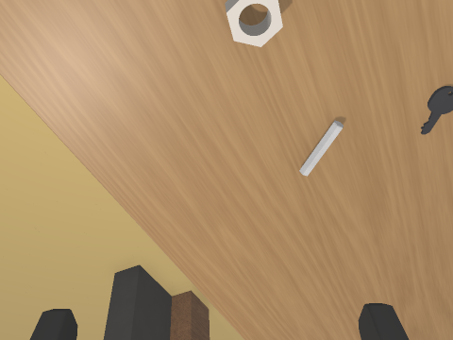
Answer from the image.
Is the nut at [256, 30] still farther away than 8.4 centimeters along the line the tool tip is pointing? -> Yes
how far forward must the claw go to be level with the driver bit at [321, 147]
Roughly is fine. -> I'd say 0.22 meters.
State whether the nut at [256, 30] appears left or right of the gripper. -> From what I can see, right.
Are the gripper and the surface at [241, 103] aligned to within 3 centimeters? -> No
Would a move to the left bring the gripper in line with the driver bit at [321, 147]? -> No
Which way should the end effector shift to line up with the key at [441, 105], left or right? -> Should be right.
